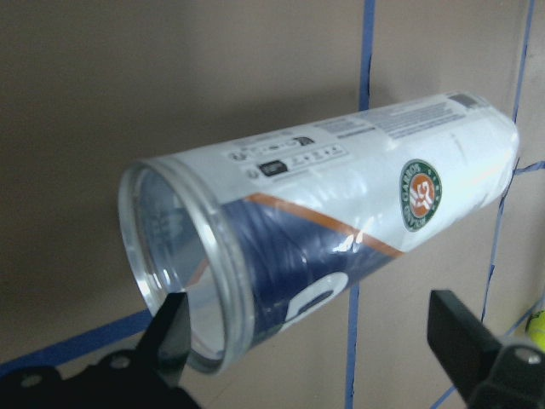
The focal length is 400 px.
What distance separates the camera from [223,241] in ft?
0.353

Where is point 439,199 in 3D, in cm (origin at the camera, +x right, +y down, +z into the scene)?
(6.9, -0.1, 17.2)

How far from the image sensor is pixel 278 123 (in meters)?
0.198

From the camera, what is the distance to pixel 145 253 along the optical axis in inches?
6.17

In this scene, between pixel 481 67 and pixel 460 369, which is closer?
pixel 460 369

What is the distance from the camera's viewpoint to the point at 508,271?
1.602 feet

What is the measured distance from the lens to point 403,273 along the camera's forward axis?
0.316 m

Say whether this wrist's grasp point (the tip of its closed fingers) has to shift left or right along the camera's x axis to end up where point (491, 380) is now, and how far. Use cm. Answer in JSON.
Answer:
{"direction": "right", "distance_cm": 3.7}

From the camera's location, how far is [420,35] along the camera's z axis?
0.256m

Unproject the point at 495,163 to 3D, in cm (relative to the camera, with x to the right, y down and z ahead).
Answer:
(11.1, -2.0, 20.4)

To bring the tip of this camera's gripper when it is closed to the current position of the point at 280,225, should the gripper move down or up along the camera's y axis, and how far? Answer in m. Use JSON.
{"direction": "up", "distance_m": 0.032}

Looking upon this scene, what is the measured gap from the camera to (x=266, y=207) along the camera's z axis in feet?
0.385

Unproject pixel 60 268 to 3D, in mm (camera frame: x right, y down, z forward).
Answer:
(-81, 24, 147)

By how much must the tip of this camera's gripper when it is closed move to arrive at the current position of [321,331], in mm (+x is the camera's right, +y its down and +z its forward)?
(16, 46, 103)

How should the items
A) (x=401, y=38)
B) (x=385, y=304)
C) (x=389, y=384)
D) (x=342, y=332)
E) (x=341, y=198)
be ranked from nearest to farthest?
(x=341, y=198)
(x=401, y=38)
(x=342, y=332)
(x=385, y=304)
(x=389, y=384)

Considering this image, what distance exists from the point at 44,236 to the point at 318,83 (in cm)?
14.4

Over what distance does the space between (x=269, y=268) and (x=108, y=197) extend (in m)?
0.076

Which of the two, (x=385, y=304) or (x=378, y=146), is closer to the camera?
(x=378, y=146)

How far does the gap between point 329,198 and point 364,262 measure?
0.103ft

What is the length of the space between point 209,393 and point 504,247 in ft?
1.278

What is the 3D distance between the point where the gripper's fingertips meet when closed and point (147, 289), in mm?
65

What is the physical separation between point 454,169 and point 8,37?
17.4cm

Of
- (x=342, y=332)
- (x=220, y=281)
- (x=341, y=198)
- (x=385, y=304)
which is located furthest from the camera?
(x=385, y=304)

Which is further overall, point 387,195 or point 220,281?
point 387,195

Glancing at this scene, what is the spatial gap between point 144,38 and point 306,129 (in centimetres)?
6.9

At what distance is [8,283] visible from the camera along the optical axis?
137mm

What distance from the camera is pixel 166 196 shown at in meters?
0.148
